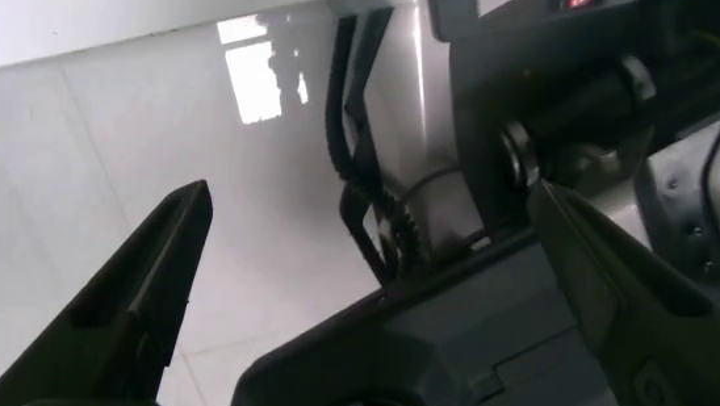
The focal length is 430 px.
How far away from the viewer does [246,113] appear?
0.591 metres

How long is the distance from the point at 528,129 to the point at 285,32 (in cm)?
32.2

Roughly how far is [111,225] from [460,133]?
52.7 cm

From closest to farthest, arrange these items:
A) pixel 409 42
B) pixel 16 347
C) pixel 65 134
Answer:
pixel 409 42 → pixel 65 134 → pixel 16 347

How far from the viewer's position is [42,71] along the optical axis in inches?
20.64

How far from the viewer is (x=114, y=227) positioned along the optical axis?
631 mm

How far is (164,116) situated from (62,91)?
0.427ft

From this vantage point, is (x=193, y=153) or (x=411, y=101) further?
(x=193, y=153)

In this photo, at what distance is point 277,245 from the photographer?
694 mm

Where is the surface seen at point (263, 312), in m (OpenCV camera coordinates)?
(-0.176, 0.196, 0.756)

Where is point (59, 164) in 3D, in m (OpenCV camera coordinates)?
(-0.422, -0.054, 0.574)

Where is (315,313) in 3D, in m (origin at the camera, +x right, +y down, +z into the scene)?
(-0.084, 0.203, 0.779)

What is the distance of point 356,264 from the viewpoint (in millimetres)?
744

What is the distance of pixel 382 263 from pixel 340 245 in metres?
0.235

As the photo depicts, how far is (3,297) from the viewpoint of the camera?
2.127 ft

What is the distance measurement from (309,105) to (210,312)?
405 millimetres

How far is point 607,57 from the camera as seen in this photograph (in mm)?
489

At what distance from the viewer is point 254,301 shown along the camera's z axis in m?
0.743

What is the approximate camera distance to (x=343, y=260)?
28.90 inches

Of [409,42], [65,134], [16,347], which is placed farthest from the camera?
[16,347]

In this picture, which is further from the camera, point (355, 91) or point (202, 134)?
point (202, 134)

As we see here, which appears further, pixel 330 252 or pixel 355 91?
pixel 330 252

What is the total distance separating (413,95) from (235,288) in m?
0.479
